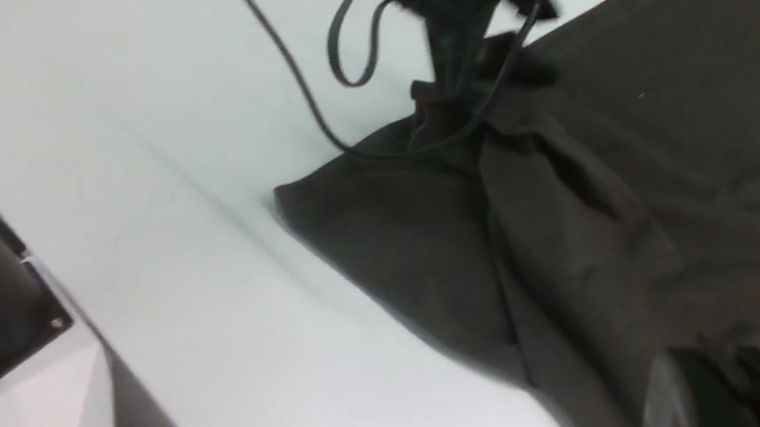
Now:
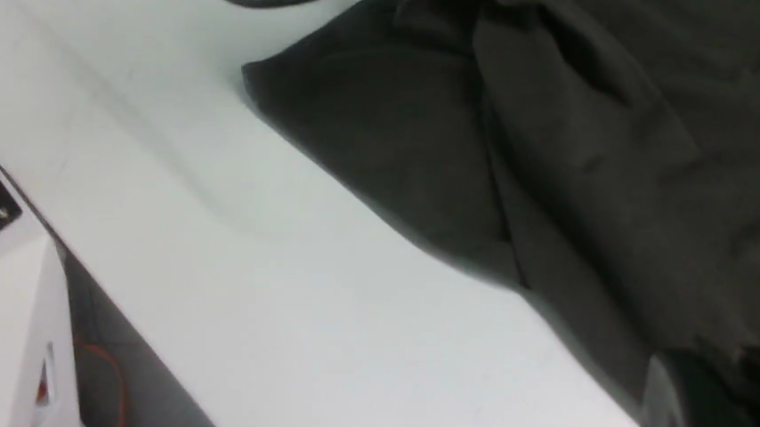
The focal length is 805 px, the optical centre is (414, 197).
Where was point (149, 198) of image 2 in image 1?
[189, 308]
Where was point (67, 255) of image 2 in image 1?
[114, 361]
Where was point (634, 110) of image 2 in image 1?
[624, 225]
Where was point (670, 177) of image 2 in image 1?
[659, 285]
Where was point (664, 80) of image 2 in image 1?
[650, 198]
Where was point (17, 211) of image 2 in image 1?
[70, 321]
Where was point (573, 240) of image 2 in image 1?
[574, 342]
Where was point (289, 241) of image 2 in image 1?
[317, 346]
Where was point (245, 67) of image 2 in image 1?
[276, 189]
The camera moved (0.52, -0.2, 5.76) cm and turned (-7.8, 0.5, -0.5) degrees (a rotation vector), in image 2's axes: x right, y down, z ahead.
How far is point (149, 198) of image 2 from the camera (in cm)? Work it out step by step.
Match in image 1: (189, 308)
Lens distortion: small
Without the rotation = (189, 308) rotated by (7.8, -0.5, 0.5) degrees = (183, 196)
Shift in x = 183 - 149 = 34 px
Pixels from centre = 183 - 414 = -231 px
Depth = (focal length * move right - pixels from centre * move ahead) / shift = (805 * 0.52 - (-231) * 5.76) / 34 = (418.6 - (-1330.56)) / 34 = 1749.16 / 34 = 51.4 cm
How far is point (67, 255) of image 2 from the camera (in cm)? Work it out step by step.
Match in image 1: (114, 361)
Lens distortion: small
Without the rotation = (114, 361) rotated by (7.8, -0.5, 0.5) degrees = (110, 247)
Shift in x = 110 - 67 = 43 px
Pixels from centre = 110 - 414 = -304 px
Depth = (focal length * move right - pixels from centre * move ahead) / shift = (805 * 0.52 - (-304) * 5.76) / 43 = (418.6 - (-1751.04)) / 43 = 2169.64 / 43 = 50.5 cm
